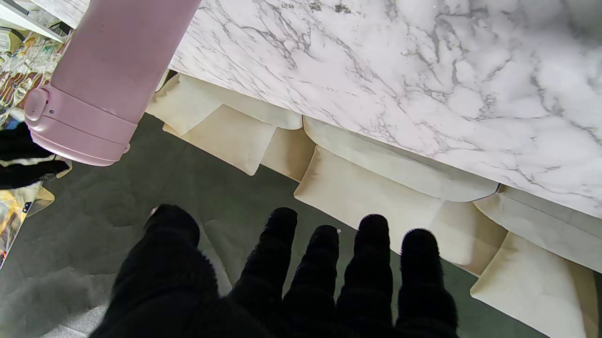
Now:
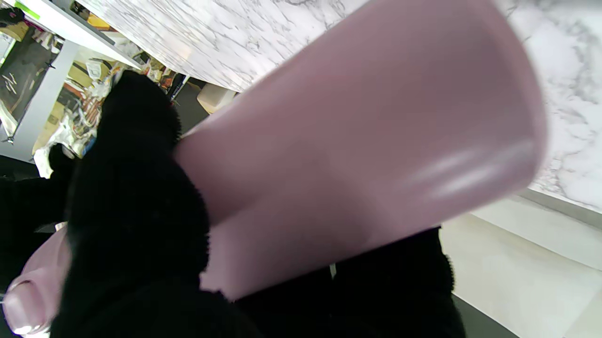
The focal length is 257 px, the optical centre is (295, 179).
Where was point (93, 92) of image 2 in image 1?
[4, 67]
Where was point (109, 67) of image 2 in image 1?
[21, 38]
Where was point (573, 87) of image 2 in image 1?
[356, 72]
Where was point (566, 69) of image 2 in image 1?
[347, 62]
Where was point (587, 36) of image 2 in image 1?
[344, 46]
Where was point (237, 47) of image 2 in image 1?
hidden
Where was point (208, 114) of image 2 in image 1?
hidden
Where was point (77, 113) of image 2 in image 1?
out of view
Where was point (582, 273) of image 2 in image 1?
[430, 201]
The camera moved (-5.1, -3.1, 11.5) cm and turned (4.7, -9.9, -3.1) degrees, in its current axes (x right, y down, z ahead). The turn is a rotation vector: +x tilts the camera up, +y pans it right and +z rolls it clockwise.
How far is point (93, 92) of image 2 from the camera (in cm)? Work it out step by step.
In image 1: (4, 67)
Lens distortion: too large to triangulate
Estimated depth ~ 224.1 cm
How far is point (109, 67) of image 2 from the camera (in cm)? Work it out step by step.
In image 1: (21, 38)
Lens distortion: too large to triangulate
Estimated depth ~ 239.6 cm
